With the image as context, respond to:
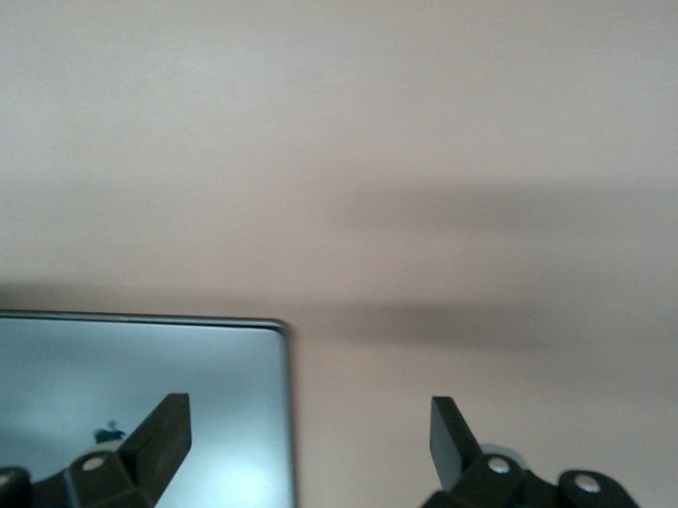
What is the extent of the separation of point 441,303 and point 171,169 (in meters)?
0.21

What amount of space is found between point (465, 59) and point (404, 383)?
0.23 metres

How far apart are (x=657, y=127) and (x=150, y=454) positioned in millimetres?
317

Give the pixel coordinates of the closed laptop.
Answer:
(147,402)

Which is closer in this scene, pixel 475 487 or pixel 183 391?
pixel 475 487

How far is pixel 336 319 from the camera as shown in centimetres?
30.5

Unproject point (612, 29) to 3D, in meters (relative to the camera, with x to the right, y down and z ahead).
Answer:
(0.160, -0.134, 0.240)

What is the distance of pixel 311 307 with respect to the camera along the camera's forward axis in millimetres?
304

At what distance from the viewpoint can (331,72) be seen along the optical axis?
25.9 cm

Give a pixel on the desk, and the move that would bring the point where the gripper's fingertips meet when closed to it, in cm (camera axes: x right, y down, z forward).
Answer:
(424,160), offset (6.5, -12.2, 10.5)

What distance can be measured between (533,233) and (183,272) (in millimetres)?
250

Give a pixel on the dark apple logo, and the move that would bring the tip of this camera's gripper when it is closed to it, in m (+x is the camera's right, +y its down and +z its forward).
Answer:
(110, 434), offset (-0.183, 0.090, 0.176)

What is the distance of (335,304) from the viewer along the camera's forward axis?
30.1 centimetres

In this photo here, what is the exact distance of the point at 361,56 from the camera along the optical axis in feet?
0.84

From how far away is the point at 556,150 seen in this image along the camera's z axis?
261 mm

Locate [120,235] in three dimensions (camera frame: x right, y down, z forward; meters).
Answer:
(-0.163, -0.015, 0.300)

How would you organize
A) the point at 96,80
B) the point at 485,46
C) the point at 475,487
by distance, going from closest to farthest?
the point at 475,487 < the point at 485,46 < the point at 96,80

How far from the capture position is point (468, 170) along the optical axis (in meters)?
0.27

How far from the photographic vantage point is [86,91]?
0.27m

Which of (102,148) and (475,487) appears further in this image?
(102,148)
